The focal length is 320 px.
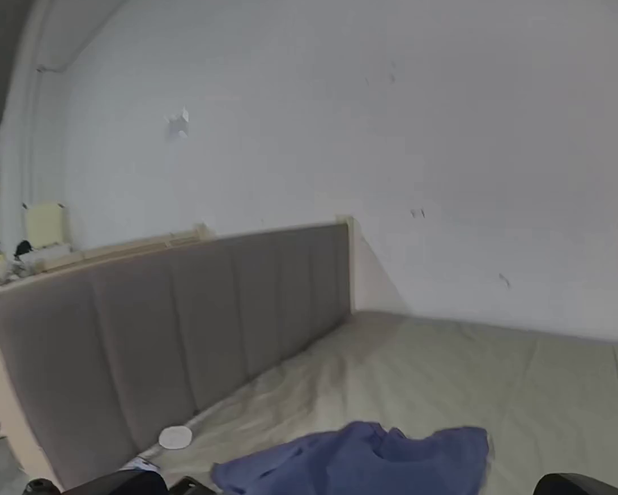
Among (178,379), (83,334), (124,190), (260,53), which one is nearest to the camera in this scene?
(83,334)

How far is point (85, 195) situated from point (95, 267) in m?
2.762

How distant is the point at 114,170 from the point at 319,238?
1.949 meters

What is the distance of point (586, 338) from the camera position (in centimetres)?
80.5

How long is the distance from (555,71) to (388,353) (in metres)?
1.124

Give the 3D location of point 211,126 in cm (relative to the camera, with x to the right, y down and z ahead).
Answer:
(-50.8, -64.2, 159.3)

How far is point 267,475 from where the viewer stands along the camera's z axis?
1.300 ft

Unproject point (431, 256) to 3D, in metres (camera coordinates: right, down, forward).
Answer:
(0.444, 0.022, 1.119)

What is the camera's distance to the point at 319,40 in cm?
124.9

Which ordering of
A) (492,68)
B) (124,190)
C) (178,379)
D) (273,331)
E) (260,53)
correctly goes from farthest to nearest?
1. (124,190)
2. (260,53)
3. (492,68)
4. (273,331)
5. (178,379)

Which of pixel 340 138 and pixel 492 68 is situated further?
pixel 340 138

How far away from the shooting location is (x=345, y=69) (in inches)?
47.57

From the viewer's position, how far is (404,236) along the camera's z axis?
45.86 inches

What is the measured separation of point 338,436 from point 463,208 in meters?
0.877

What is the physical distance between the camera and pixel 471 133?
39.37 inches

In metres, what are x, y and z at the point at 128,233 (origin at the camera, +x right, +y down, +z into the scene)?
(-1.306, -0.154, 2.144)

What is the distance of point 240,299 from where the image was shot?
722mm

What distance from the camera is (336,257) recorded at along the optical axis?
1152 millimetres

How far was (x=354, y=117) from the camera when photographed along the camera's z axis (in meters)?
1.214

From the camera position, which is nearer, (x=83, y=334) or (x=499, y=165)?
(x=83, y=334)

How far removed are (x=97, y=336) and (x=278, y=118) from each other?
1200mm

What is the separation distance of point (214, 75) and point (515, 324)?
1.812 metres

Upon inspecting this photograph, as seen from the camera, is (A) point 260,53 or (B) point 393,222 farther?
(A) point 260,53
